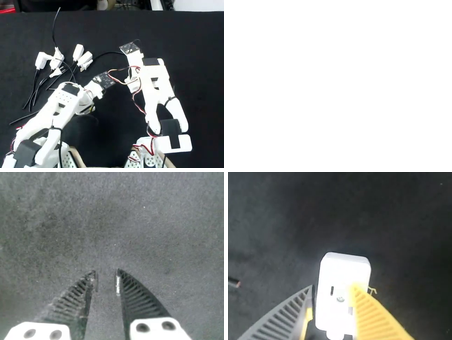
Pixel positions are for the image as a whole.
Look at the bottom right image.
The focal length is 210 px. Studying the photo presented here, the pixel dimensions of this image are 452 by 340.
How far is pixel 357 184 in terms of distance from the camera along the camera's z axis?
0.123 m

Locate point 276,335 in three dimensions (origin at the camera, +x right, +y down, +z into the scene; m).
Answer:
(-0.026, 0.033, 0.085)

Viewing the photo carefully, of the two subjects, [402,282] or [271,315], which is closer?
[271,315]

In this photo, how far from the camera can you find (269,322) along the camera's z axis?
9.2 cm

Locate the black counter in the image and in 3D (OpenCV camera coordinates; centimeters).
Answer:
(413,207), at (4.3, -2.8, 12.7)

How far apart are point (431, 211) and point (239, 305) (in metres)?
0.143

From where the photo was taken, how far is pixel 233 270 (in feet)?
0.463

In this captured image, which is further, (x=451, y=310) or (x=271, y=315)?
(x=451, y=310)

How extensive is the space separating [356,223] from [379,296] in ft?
0.172

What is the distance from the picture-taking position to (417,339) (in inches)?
6.02

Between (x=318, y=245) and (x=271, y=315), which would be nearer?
(x=271, y=315)

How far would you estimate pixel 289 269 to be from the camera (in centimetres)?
14.0

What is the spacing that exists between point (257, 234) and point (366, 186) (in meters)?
0.074

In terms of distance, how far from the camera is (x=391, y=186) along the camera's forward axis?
124mm

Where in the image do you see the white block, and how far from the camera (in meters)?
[341,270], 0.120 meters

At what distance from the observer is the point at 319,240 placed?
0.134m

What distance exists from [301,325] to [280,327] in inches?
0.53

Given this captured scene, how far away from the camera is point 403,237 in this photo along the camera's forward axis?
132mm

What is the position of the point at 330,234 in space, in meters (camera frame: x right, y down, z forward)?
(-0.006, -0.013, 0.132)
